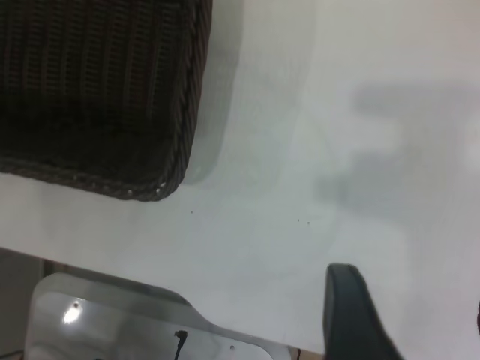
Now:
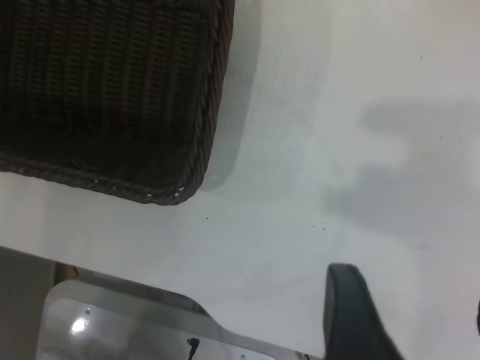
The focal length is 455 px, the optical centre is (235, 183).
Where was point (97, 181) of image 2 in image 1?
[76, 177]
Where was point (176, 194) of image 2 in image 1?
[157, 190]
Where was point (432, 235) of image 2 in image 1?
[415, 226]
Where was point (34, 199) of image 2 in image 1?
[15, 195]
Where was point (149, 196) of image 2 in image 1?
[130, 192]
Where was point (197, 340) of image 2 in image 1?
[185, 333]
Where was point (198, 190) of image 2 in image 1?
[180, 186]
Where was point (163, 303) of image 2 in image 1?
[151, 295]
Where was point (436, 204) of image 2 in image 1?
[419, 196]
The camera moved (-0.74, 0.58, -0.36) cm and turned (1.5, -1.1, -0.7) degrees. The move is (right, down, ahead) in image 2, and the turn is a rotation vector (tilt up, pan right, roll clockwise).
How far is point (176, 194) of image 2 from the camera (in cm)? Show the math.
Same point in image 1: (157, 190)
Lens distortion: small
Corrected for the turn = (157, 190) rotated by (-1.5, 1.1, 0.7) degrees = (166, 201)
Parallax in x = 166 - 176 = -10 px
Pixels from centre = 166 - 235 = -69 px
Depth = (focal length * move right - pixels from centre * move ahead) / parallax = (455 * (-0.74) - (-69) * (-0.36)) / (-10) = (-336.7 - 24.84) / (-10) = -361.54 / (-10) = 36.2 cm
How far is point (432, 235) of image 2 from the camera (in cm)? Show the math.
Same point in image 1: (415, 226)
Lens distortion: small
Corrected for the turn = (415, 226) rotated by (-1.5, 1.1, 0.7) degrees = (425, 241)
Parallax in x = 425 - 432 = -7 px, too small to triangulate
Depth by eye: about 41.7 cm
